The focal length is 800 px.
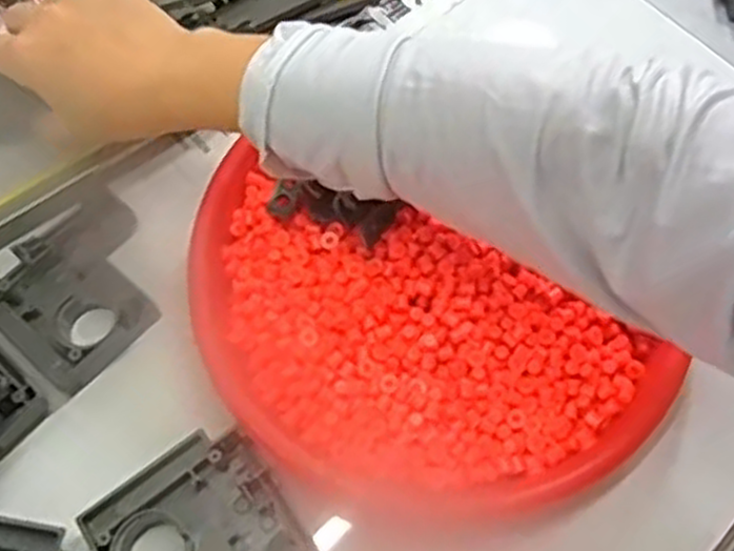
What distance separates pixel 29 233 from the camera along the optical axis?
439 millimetres

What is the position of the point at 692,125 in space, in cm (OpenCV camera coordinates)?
(11.7, -5.3, 27.2)

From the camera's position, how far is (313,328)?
40.3 cm

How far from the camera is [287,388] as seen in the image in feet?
1.313

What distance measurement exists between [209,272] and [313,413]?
3.58 inches

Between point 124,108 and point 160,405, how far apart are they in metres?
0.145

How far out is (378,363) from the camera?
1.301 ft

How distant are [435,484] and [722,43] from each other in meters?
0.351

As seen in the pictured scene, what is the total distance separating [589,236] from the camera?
1.048 ft

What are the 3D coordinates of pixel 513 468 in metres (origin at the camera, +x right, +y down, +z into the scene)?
(0.069, 0.087, 0.381)

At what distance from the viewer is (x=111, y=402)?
0.422 meters

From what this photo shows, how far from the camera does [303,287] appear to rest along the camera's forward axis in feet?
1.349

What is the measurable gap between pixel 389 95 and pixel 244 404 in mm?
161

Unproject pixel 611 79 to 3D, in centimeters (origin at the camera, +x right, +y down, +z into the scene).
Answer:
(9.5, -7.6, 29.4)

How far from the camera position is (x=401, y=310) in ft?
1.324

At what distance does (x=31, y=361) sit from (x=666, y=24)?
0.437 meters

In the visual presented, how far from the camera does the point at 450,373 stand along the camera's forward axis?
39.5 cm
